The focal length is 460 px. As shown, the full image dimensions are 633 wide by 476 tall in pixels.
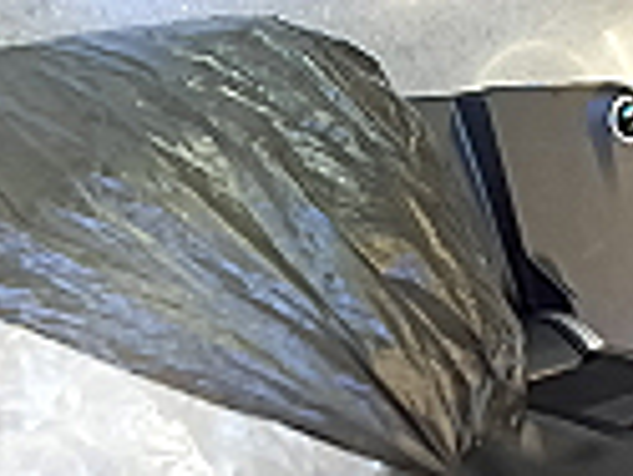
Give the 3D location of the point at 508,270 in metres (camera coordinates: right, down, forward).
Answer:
(0.205, 0.035, 0.479)

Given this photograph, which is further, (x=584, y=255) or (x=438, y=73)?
(x=438, y=73)

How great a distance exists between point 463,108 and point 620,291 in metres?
0.268

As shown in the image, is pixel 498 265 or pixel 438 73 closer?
pixel 498 265

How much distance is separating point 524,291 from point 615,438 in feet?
0.819

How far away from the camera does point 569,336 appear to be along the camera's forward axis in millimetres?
364

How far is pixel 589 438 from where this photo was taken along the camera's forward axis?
0.232m

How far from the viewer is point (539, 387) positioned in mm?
335

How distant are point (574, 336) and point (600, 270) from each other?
0.173 metres

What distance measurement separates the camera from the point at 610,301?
0.490 metres

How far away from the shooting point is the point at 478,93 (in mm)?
522

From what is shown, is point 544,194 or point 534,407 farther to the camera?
point 544,194

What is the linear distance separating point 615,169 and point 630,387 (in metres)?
0.323

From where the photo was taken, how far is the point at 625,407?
0.878ft

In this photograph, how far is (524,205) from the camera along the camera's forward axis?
485 millimetres

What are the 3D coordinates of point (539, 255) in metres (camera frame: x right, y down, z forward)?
(0.238, 0.019, 0.478)

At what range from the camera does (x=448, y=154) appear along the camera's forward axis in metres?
0.516

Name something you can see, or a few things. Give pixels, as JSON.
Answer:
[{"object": "trash bag", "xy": [200, 240]}]
